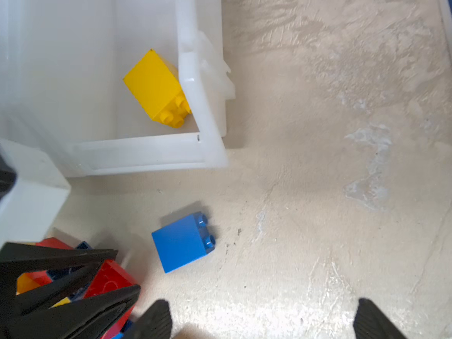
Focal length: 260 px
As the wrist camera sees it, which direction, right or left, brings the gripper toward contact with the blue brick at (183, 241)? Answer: Left.
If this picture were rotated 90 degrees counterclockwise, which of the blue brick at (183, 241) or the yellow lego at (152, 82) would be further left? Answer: The yellow lego.
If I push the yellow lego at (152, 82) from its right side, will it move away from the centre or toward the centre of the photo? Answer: Away from the centre.
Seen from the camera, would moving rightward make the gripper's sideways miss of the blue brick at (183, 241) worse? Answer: Yes.
